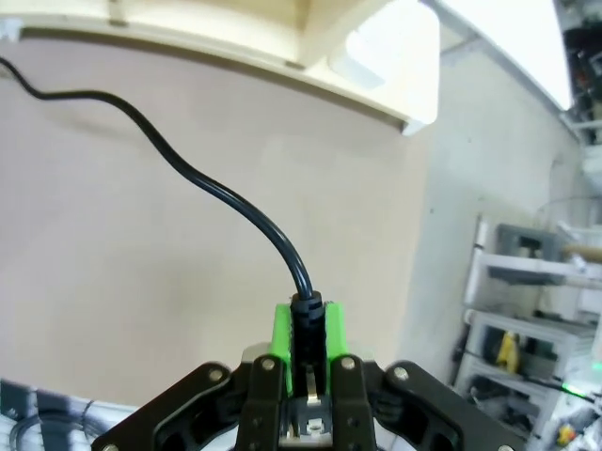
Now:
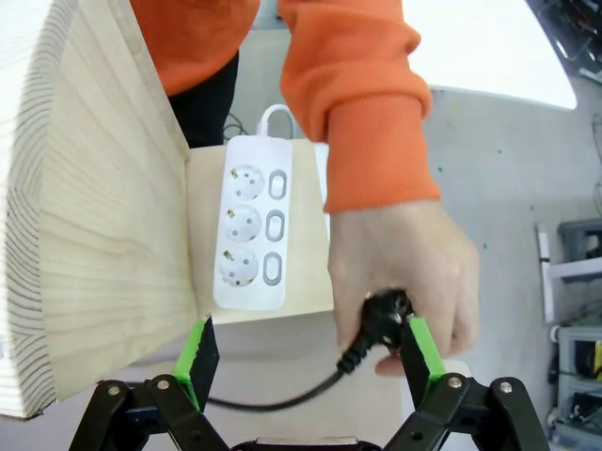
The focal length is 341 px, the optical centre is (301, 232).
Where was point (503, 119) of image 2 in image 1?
[481, 116]
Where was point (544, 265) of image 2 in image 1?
[477, 251]
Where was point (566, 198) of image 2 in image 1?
[511, 205]
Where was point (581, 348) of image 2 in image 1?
[492, 334]
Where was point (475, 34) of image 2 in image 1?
[515, 18]
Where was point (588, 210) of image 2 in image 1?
[527, 223]
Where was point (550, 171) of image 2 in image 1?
[505, 177]
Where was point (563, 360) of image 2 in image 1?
[472, 341]
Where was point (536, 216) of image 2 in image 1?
[482, 208]
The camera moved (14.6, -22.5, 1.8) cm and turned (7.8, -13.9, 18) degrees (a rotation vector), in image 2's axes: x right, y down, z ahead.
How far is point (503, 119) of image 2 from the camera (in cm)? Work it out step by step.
Match in image 1: (481, 116)
Lens distortion: too large to triangulate
Estimated depth ≈ 159.8 cm
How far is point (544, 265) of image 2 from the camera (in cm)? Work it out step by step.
Match in image 1: (477, 251)
Lens distortion: too large to triangulate
Estimated depth ≈ 144.3 cm
